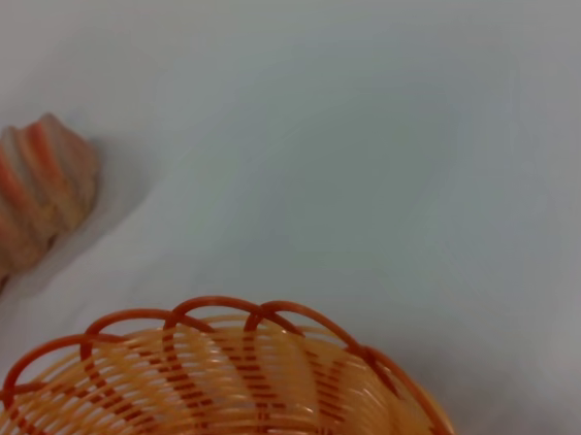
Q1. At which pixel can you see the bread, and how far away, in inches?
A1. <27, 192>, 11 inches

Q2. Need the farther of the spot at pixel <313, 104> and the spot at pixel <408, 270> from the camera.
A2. the spot at pixel <313, 104>

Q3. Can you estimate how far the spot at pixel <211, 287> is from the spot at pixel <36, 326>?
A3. about 3 inches

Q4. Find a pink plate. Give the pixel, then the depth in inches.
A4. There isn't a pink plate in this view.

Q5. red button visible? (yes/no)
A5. no

